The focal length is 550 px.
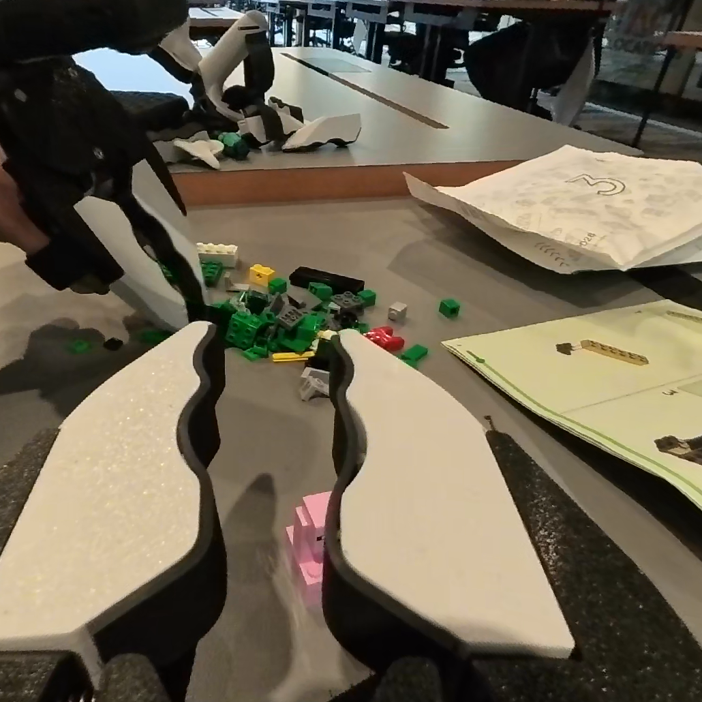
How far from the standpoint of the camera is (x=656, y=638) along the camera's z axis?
2.64 inches

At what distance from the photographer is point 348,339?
121 millimetres

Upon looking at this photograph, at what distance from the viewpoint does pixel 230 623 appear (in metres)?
0.172

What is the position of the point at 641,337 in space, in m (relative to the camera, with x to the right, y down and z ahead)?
(0.165, -0.006, 0.351)

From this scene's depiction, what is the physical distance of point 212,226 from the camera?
463mm

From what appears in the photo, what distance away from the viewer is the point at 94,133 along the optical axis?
26.9 centimetres

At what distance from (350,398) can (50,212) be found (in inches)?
8.34

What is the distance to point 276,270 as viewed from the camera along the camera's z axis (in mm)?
400

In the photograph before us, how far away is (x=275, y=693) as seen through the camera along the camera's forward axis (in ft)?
0.513

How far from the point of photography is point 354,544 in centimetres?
7.3

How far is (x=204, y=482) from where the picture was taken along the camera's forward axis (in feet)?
0.260

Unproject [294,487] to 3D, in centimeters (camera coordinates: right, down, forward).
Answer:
(-2.6, 5.7, 22.5)

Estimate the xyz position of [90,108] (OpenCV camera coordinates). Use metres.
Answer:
(-0.136, -0.124, 0.270)
